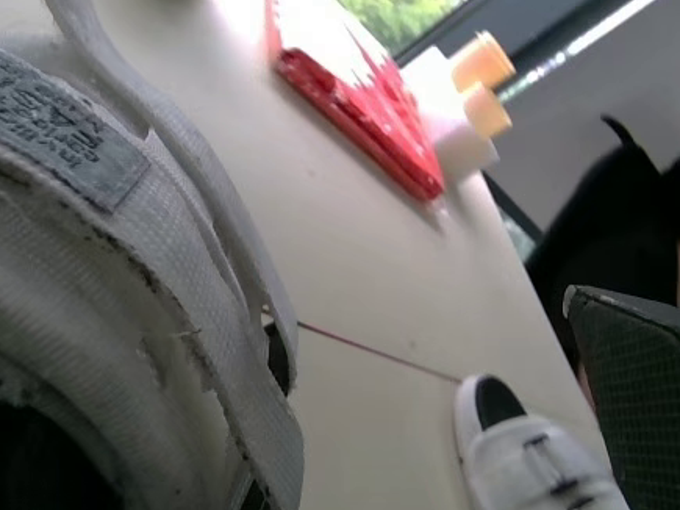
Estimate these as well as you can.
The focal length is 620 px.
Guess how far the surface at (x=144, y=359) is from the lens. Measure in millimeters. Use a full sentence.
The surface at (x=144, y=359) is at a depth of 71 mm.

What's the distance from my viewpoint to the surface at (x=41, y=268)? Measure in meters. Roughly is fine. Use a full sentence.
The distance from the camera to the surface at (x=41, y=268) is 0.06 m.

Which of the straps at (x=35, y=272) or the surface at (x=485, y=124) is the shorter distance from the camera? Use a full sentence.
In the comparison between the straps at (x=35, y=272) and the surface at (x=485, y=124), the closer to the camera is the straps at (x=35, y=272).

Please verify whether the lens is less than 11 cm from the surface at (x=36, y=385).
yes

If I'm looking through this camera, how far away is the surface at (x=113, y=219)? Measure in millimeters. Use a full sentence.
Along the camera's viewing axis, the surface at (x=113, y=219) is 62 mm out.

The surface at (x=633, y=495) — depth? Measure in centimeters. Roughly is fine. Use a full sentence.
The distance from the camera to the surface at (x=633, y=495) is 8 cm.

